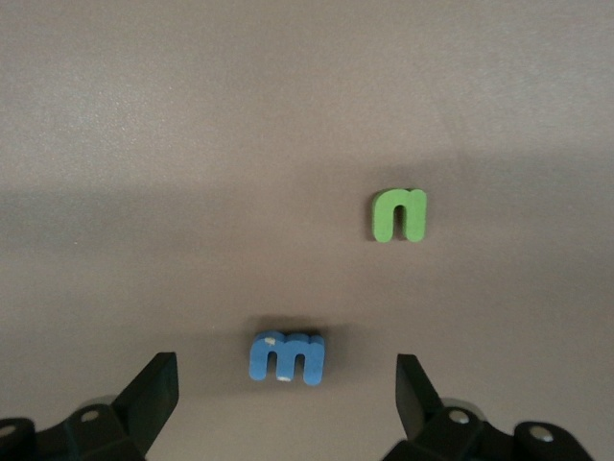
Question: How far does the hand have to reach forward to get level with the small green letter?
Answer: 0.3 in.

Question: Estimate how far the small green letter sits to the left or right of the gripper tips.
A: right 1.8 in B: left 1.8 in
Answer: A

